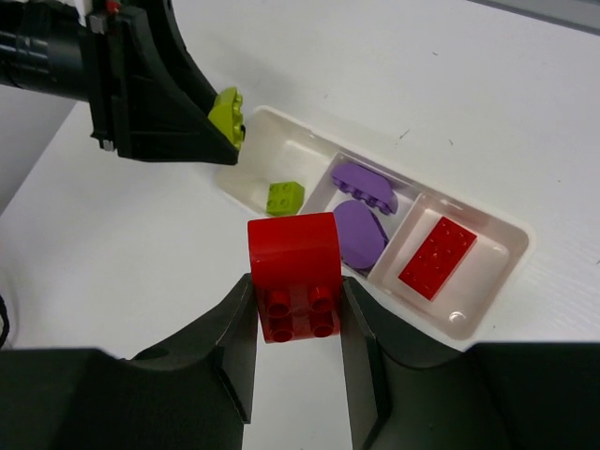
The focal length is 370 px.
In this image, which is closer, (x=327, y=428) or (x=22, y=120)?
(x=327, y=428)

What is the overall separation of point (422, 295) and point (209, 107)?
0.751ft

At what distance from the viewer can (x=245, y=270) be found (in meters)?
0.40

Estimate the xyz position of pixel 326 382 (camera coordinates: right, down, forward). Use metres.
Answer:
(0.018, 0.138, 0.331)

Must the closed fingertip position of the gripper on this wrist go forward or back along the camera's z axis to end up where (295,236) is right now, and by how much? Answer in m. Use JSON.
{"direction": "back", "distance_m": 0.020}

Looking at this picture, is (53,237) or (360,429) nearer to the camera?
(360,429)

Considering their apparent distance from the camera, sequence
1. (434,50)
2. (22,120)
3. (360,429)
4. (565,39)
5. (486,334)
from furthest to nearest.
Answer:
1. (22,120)
2. (434,50)
3. (565,39)
4. (486,334)
5. (360,429)

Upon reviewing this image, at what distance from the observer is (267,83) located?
0.46 meters

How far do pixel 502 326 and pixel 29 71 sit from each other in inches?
15.09

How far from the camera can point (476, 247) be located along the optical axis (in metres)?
0.30

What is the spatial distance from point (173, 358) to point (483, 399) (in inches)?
2.07

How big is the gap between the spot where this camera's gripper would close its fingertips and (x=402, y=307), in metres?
0.18

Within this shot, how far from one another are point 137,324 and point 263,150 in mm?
261

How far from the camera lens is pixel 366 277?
1.018 ft

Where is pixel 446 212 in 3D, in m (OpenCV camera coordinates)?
(0.116, -0.014, 0.305)

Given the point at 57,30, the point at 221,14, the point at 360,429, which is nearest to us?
the point at 360,429

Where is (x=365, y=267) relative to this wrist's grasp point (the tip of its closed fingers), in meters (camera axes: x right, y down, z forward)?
(0.051, 0.010, 0.158)

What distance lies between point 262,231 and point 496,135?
0.28 metres

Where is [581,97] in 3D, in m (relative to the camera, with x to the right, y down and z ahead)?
(0.228, -0.110, 0.302)

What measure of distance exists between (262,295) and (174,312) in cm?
32.9

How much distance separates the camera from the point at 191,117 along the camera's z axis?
0.859 feet

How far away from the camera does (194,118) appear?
0.26m

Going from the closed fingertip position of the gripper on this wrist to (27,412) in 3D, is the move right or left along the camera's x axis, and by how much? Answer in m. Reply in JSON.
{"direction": "left", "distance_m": 0.020}

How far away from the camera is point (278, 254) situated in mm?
127

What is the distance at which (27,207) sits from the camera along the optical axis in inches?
24.52

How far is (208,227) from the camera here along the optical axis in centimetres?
43.7

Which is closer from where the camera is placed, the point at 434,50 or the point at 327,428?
the point at 327,428
